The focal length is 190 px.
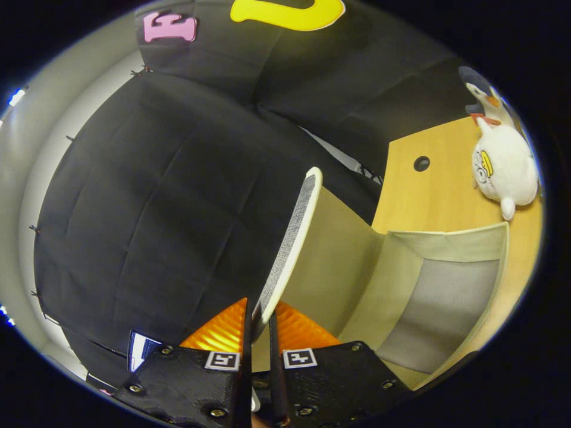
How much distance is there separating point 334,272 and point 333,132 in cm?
82.2

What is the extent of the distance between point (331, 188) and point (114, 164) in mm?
1063

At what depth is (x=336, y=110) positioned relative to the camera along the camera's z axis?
2.196ft

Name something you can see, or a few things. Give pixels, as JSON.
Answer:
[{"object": "white plush toy", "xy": [506, 169]}, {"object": "wooden tabletop", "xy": [432, 196]}, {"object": "open storage box", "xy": [458, 244]}]

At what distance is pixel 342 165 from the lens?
3.095 feet

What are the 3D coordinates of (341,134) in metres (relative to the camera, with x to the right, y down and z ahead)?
(0.269, -0.422, 0.819)

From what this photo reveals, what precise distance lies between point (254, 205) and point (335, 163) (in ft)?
1.563

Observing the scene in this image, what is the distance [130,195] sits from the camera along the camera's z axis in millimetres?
655

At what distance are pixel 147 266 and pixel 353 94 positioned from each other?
1.130 meters

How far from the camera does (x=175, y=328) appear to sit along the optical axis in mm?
667

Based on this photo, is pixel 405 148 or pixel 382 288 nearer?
pixel 382 288

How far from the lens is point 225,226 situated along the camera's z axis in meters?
0.777

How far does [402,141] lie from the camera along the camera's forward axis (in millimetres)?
575

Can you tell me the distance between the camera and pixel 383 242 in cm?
26.4

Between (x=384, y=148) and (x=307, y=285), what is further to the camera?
(x=384, y=148)

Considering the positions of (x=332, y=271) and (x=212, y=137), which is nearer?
(x=332, y=271)

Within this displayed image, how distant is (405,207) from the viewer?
46.1cm

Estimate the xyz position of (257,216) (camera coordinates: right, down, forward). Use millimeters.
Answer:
(-116, 10, 818)
